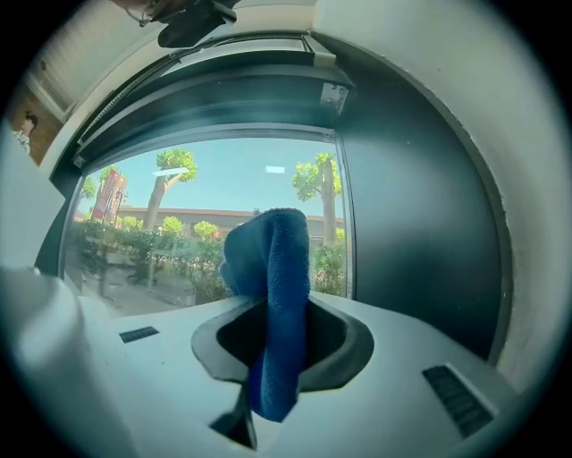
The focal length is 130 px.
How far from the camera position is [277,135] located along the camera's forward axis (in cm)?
19.8

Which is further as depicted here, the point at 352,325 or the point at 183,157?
the point at 183,157

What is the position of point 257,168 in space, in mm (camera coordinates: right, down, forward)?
(-49, -101, 220)

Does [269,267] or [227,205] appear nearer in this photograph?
[269,267]

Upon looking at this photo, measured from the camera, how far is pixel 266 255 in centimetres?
9.6

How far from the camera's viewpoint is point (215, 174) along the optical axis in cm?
21.6

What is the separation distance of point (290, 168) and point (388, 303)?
22.4 cm

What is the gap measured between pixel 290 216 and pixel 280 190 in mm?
132

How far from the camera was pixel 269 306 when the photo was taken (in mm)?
80

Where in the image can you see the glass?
(197, 215)

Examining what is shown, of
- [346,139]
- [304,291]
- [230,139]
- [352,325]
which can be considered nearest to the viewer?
[352,325]

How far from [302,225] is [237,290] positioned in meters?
0.075

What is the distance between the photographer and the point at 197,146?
8.35 inches

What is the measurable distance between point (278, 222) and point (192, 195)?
207mm

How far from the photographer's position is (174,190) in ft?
0.690

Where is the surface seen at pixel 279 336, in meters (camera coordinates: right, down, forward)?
(-0.004, 0.074, 0.076)

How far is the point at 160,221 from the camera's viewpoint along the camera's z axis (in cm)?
20.0

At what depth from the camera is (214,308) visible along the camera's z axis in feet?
0.223

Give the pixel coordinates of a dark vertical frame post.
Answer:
(411, 205)

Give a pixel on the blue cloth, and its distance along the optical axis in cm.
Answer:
(279, 267), 8.4 cm
